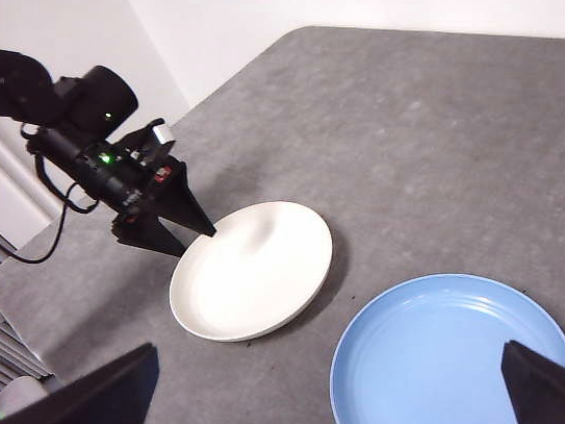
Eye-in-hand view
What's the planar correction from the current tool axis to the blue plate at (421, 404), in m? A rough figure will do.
Right 0.08 metres; down 0.20 metres

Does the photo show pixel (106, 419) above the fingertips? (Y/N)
N

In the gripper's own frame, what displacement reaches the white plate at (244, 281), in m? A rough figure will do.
Left 0.10 metres; down 0.17 metres; forward 0.40 metres

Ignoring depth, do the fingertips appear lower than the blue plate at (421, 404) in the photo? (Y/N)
N

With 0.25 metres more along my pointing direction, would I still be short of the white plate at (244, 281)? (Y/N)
Y

